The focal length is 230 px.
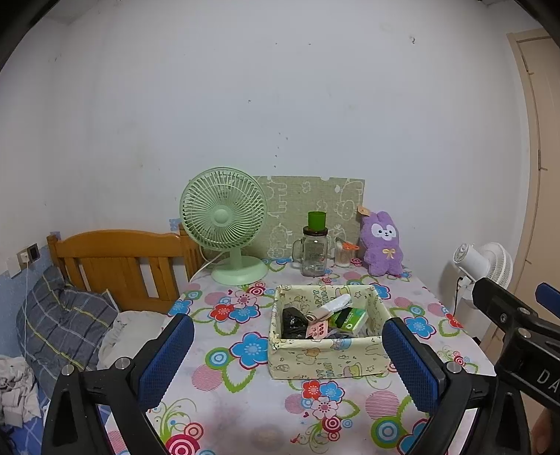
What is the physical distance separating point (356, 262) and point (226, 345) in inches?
21.19

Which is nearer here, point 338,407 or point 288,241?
point 338,407

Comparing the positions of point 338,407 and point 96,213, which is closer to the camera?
point 338,407

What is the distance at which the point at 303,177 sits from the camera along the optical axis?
738 mm

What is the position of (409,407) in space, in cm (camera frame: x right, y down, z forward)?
(20.1, 27.4, 22.5)

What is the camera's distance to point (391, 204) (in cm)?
75.6

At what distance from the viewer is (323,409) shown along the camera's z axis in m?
0.251

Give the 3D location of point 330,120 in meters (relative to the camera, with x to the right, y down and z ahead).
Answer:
(0.161, -0.357, 0.681)

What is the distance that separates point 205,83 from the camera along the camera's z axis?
637 mm

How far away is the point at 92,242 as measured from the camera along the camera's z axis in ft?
2.472

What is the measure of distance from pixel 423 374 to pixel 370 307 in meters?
0.380

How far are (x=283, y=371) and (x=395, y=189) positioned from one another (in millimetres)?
705

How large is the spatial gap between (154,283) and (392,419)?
92.4cm

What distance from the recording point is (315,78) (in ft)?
2.093

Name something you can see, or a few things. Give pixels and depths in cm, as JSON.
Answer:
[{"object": "wooden headboard", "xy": [118, 258], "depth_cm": 77.3}, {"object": "purple plush rabbit", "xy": [382, 245], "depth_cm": 66.5}, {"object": "green packet", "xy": [348, 319], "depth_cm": 36.4}, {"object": "green desk fan", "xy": [225, 223], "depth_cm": 53.3}, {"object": "small cup", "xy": [343, 252], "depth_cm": 71.3}, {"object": "white roll", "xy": [334, 305], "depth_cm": 38.9}]

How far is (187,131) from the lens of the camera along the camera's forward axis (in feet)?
2.249

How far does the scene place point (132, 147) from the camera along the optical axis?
2.262ft

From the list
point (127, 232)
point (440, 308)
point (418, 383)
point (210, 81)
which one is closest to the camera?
point (418, 383)
